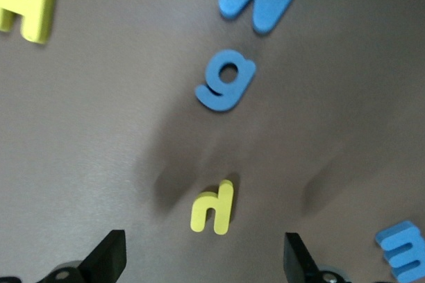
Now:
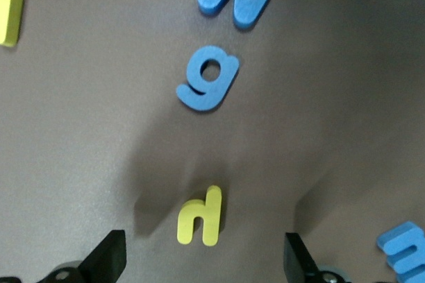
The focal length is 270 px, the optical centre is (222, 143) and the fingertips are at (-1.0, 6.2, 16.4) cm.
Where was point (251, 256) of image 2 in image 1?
[257, 244]
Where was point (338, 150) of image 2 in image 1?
[343, 150]
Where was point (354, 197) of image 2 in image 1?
[356, 194]
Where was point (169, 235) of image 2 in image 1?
[182, 222]
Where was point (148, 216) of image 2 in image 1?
[164, 204]
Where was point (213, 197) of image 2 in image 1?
[225, 191]
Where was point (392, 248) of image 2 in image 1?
[389, 245]
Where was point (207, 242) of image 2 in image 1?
[218, 231]
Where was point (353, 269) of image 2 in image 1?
[351, 261]
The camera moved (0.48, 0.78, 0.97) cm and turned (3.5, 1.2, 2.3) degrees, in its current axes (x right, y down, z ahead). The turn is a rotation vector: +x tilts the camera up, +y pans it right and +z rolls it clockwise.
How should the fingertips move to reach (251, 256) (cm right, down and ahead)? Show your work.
Same point in image 1: (257, 244)
Lens distortion: small
Without the rotation = (257, 244) rotated by (-3.5, -1.2, -2.3) degrees = (257, 262)
Disparity in x = 257 − 251 = 6 px, too small to triangulate
Depth by eye ≈ 15.8 cm
Right of the camera = (x − centre x) × depth ÷ focal length = (251 − 222) × 15.8 ÷ 270 = 1.7 cm
Down from the camera = (y − centre y) × depth ÷ focal length = (256 − 143) × 15.8 ÷ 270 = 6.6 cm
From the fingertips = (right, down, depth) − fingertips = (1.7, 6.6, 15.8) − (-1.0, 6.2, 16.4) = (2.7, 0.4, -0.6) cm
Between the fingers? maybe
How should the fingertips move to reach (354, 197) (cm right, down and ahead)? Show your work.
Same point in image 1: (356, 194)
Lens distortion: small
Without the rotation = (356, 194) rotated by (-3.5, -1.2, -2.3) degrees = (353, 205)
Disparity in y = 205 − 197 = 8 px, too small to triangulate
Depth by eye ≈ 15.2 cm
Right of the camera = (x − centre x) × depth ÷ focal length = (354 − 222) × 15.2 ÷ 270 = 7.4 cm
Down from the camera = (y − centre y) × depth ÷ focal length = (197 − 143) × 15.2 ÷ 270 = 3.0 cm
From the fingertips = (right, down, depth) − fingertips = (7.4, 3.0, 15.2) − (-1.0, 6.2, 16.4) = (8.4, -3.2, -1.2) cm
Between the fingers? no
